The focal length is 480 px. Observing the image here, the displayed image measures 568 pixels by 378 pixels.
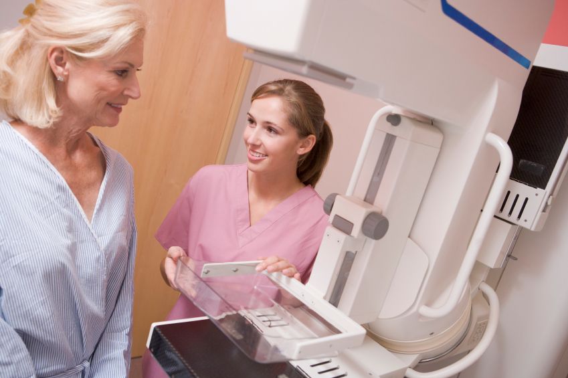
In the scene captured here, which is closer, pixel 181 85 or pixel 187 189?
pixel 187 189

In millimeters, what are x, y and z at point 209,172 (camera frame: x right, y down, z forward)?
(-245, -55, 1596)

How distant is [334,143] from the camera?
223 cm

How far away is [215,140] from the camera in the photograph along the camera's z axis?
8.21 ft

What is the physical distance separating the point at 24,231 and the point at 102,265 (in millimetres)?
202

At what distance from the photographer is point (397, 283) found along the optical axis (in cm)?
110

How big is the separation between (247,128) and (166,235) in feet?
1.52

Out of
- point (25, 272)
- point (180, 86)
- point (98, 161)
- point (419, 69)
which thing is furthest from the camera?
point (180, 86)

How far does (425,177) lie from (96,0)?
0.83 metres

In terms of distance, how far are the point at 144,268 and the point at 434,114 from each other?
1.93m

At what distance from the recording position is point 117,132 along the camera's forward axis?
217 cm

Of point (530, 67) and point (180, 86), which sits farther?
point (180, 86)

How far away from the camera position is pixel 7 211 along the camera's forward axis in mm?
1013

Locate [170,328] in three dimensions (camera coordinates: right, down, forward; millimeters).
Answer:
(-239, 294, 1014)

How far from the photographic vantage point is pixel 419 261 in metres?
1.06

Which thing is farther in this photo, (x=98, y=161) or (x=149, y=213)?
(x=149, y=213)

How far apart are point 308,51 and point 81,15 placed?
2.13 ft

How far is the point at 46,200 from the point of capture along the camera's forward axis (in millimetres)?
1061

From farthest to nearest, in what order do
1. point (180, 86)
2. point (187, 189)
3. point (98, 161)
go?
point (180, 86) > point (187, 189) > point (98, 161)

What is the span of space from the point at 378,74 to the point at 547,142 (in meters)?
0.60

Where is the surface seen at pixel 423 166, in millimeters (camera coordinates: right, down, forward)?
(296, -47, 1022)

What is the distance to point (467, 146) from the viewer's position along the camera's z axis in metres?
1.01

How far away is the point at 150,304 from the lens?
8.39 feet
